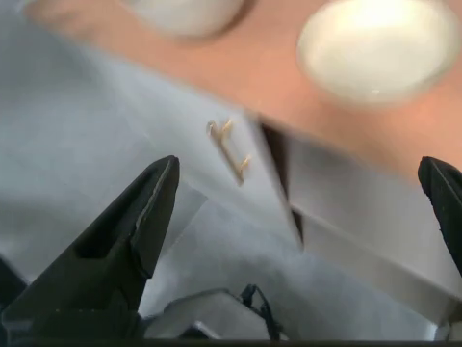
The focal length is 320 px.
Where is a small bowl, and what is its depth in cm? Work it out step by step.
Pixel: (378, 47)
Edge pixels: (297, 52), (458, 52)
Size in pixels = 458 − 297 = 161 px
Real size ≈ 15.1 cm
Distance from the camera = focal length × real size ÷ size in pixels = 320 × 15.1 ÷ 161 = 30.0 cm
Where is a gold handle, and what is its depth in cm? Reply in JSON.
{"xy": [218, 133], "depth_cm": 43.9}
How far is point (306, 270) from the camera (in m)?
0.948
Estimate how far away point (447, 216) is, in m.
0.106
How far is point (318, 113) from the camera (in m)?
0.278
